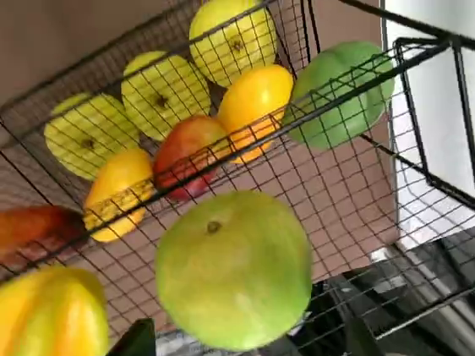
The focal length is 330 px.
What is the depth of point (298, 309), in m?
0.18
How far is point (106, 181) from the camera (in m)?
0.32
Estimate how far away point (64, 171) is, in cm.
49.4
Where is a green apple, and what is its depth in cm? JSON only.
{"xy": [167, 92], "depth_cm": 39.4}
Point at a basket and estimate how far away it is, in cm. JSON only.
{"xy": [363, 196], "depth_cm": 64.4}
